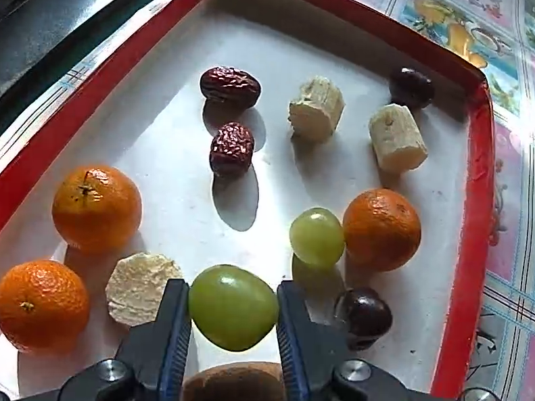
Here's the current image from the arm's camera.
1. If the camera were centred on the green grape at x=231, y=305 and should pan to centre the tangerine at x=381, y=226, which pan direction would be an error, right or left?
left
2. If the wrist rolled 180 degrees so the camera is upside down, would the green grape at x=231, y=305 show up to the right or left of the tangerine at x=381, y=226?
right
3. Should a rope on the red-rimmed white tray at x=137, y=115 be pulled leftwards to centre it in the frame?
no
